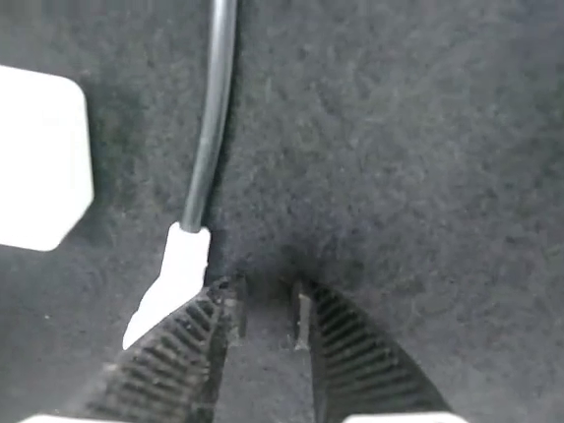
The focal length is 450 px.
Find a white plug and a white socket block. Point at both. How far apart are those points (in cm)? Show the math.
White plug: at (177, 284), depth ~ 11.3 cm
White socket block: at (29, 186), depth ~ 8.2 cm
Difference across the image ~ 3.0 cm
Depth difference = 11.3 - 8.2 = 3.1 cm
Distance = sqrt(difference across the image**2 + depth difference**2) = sqrt(3.0**2 + 3.1**2) = 4.3 cm
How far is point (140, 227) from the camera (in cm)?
10.8
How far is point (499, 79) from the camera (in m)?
0.084
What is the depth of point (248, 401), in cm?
14.6
